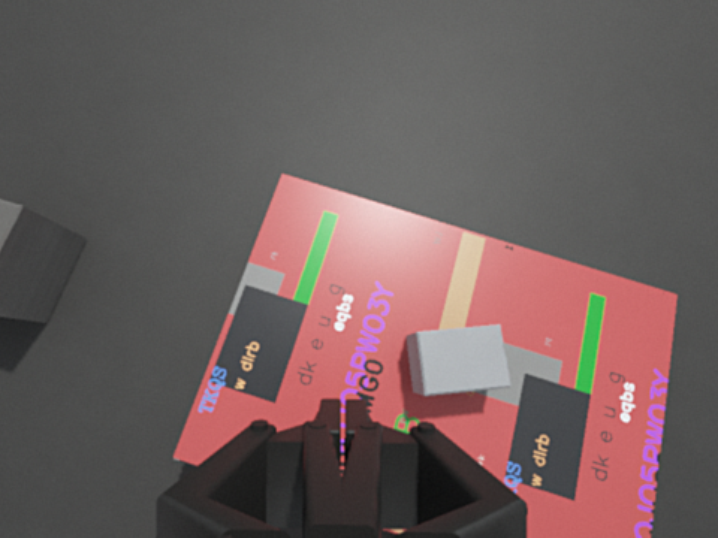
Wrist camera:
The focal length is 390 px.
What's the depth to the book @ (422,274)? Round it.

0.21m

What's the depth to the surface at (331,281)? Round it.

0.20m

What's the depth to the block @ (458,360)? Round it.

0.17m

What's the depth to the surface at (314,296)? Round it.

0.20m

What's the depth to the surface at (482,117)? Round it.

0.27m

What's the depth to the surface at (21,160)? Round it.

0.23m

